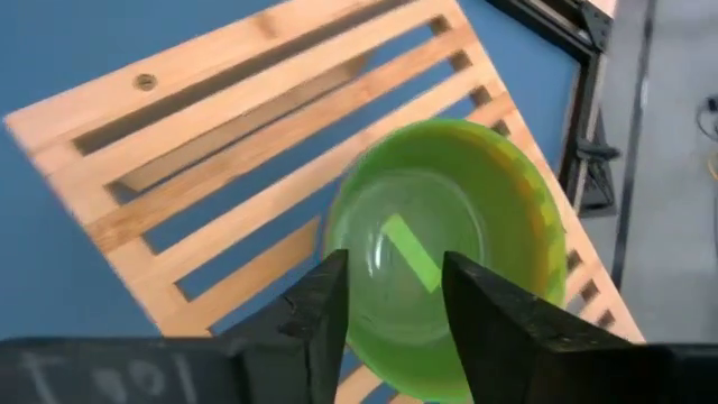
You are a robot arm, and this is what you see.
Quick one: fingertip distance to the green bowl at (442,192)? 3.6 inches away.
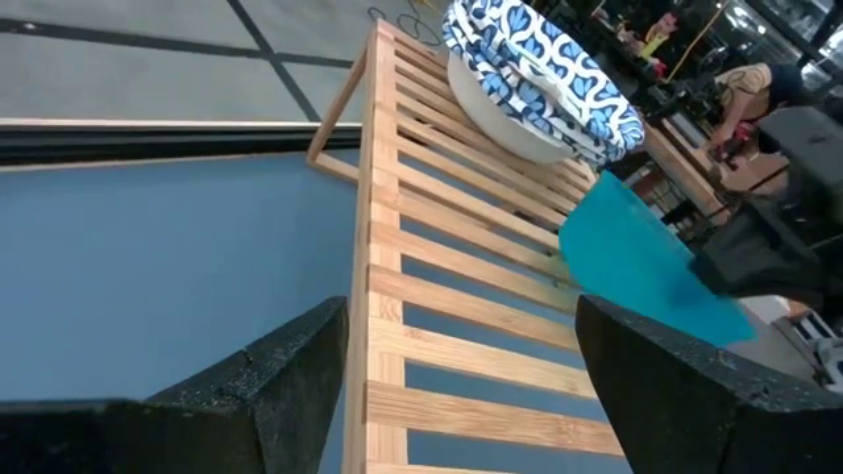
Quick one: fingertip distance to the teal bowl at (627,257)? 6.8 inches away.
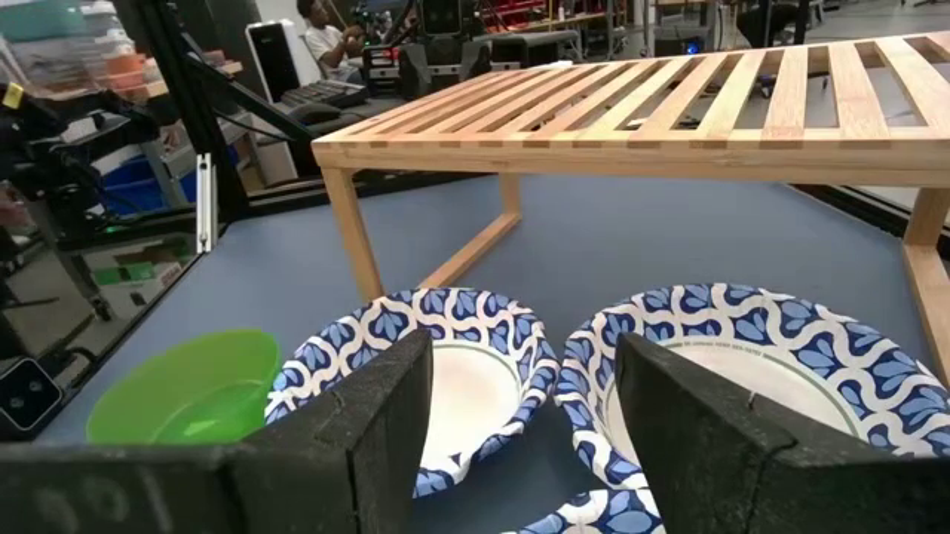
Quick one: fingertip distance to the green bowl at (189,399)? 13.7 inches away.
